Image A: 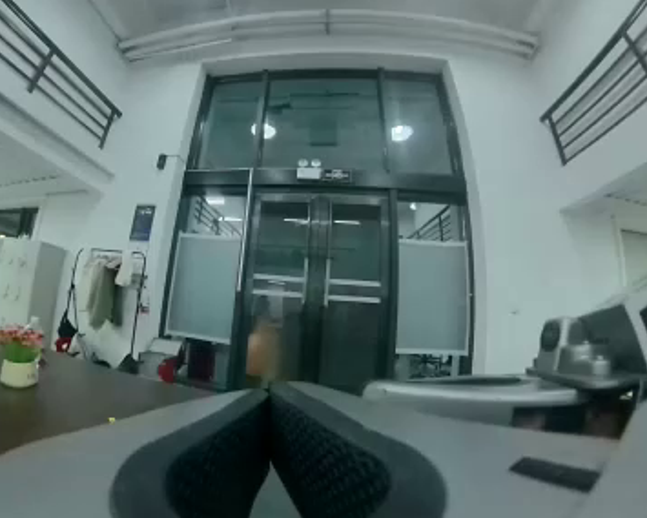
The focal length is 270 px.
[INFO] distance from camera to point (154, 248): 2.61 meters
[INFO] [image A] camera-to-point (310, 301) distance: 2.89 meters
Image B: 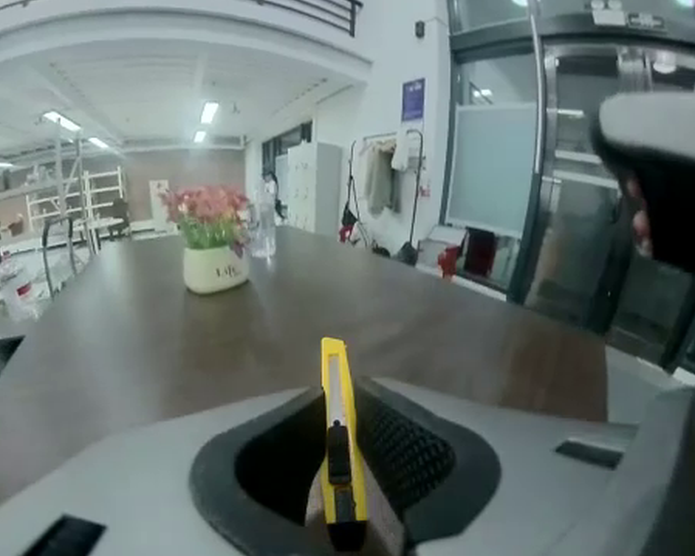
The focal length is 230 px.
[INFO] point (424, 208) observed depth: 2.22 meters
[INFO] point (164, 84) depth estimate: 2.05 meters
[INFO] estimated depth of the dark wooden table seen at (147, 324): 0.28 meters
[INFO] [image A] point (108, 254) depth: 2.39 meters
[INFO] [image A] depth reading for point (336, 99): 3.44 meters
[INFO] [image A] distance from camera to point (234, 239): 3.01 meters
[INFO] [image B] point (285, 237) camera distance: 0.84 meters
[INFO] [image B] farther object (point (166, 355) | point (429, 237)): point (429, 237)
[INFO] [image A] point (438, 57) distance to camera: 3.27 meters
